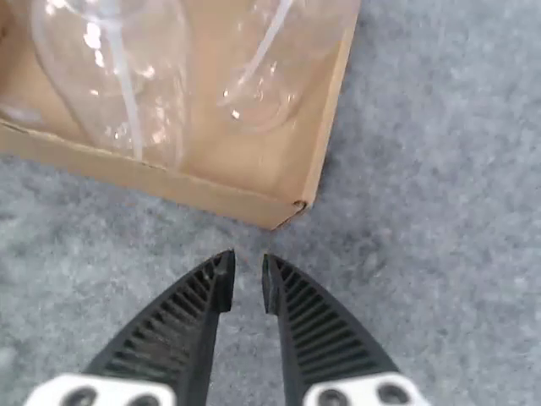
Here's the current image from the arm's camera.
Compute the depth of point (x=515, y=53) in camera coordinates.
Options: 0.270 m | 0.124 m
0.270 m
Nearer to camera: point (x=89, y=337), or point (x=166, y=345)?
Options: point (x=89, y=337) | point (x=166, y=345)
point (x=166, y=345)
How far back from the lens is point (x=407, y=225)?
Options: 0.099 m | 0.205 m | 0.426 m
0.205 m
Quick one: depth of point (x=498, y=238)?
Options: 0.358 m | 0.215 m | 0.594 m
0.215 m
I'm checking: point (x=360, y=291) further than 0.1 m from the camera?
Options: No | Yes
Yes
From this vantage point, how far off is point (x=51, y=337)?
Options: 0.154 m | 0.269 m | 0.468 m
0.154 m
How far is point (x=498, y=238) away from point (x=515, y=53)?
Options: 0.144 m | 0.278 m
0.144 m
